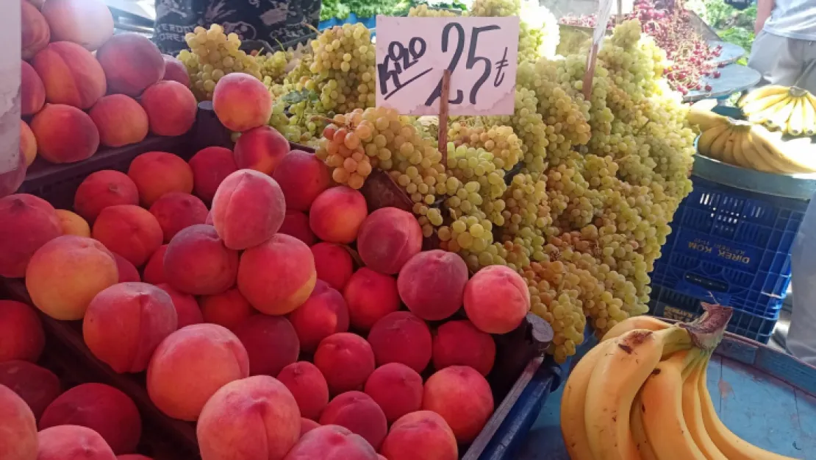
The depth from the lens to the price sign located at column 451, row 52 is 92.1 cm.
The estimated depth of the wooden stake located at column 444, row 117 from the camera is 92.3 cm.
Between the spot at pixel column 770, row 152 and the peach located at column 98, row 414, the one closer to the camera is the peach located at column 98, row 414.
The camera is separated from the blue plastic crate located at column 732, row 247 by 153.9 cm.
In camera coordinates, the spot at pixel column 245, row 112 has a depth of 90.3 cm.
